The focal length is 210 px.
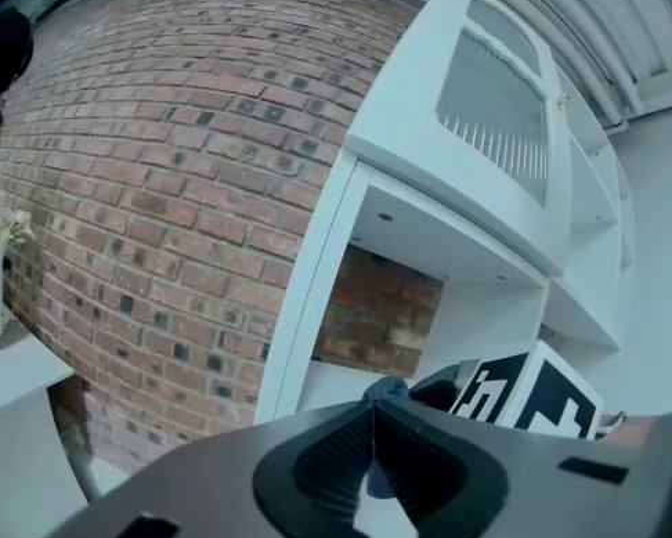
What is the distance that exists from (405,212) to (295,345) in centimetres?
14.6

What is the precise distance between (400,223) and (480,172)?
0.093 metres

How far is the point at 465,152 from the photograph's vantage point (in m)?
0.155

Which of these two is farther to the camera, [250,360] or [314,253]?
[250,360]

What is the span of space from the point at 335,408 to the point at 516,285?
11.51 inches

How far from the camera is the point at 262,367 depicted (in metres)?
0.429

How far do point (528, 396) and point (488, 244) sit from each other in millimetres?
160

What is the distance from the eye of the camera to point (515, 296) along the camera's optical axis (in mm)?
225

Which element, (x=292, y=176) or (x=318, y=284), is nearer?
(x=318, y=284)

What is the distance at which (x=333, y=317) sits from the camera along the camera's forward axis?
1.496 ft

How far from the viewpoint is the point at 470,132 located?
6.52 inches

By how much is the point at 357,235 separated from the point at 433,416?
272mm

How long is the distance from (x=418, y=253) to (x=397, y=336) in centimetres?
26.4

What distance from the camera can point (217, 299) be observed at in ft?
1.397

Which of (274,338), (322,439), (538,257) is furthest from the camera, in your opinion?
(538,257)

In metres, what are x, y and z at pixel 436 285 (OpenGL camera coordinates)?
(0.255, -0.039, -0.491)

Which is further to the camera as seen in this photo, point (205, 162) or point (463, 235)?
point (205, 162)

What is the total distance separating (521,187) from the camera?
17.1 centimetres

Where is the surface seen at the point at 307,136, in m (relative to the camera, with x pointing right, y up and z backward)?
(-0.074, 0.311, -0.463)

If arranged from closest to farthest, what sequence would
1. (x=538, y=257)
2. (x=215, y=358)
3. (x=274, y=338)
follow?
(x=274, y=338) → (x=538, y=257) → (x=215, y=358)

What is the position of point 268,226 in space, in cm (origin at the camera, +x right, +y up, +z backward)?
(-14.2, 9.2, -44.6)

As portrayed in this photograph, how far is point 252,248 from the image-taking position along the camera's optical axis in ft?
1.442

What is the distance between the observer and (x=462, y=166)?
0.154m
